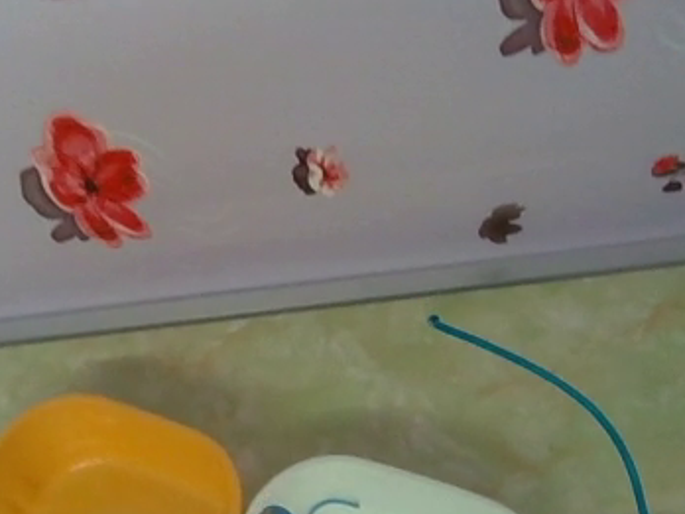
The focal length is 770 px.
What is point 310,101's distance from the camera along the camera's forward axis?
47.9 centimetres

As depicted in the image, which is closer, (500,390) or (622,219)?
(500,390)

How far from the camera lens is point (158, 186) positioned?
520 millimetres

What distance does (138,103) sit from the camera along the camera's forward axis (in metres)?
0.468

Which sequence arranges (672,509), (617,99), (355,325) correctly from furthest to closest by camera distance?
(355,325) > (617,99) > (672,509)

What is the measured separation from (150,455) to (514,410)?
234 millimetres

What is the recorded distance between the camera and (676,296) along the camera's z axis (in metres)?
0.543

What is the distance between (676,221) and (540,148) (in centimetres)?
14.1

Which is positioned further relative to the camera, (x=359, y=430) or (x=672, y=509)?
(x=359, y=430)

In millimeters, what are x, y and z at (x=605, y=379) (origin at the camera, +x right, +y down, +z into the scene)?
(171, 80, 507)

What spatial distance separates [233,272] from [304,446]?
0.157 meters

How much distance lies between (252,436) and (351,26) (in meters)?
0.266

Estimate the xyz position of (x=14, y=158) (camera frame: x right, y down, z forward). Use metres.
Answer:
(-0.215, -0.065, 0.491)

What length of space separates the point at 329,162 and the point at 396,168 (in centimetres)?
4.6

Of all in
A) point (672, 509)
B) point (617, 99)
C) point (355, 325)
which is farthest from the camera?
point (355, 325)

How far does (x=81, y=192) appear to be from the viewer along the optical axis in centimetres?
51.8

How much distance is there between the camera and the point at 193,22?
43.2 centimetres

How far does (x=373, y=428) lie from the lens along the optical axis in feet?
1.639

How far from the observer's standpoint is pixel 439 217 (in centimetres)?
56.2

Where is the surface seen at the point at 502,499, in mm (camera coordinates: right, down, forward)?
(96, 145, 462)

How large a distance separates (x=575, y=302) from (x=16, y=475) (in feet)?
1.276

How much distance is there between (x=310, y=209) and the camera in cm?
54.7

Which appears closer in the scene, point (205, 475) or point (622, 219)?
point (205, 475)
